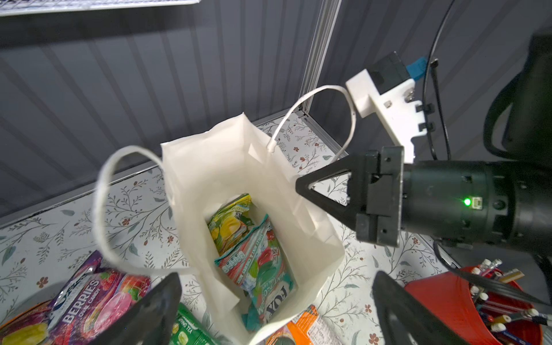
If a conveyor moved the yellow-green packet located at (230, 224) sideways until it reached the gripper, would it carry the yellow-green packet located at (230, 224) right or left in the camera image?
right

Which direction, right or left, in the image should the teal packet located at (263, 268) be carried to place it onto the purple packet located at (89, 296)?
left

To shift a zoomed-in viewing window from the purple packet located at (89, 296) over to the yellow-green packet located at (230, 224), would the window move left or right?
right

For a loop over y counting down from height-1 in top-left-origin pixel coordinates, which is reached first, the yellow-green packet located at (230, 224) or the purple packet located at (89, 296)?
the purple packet

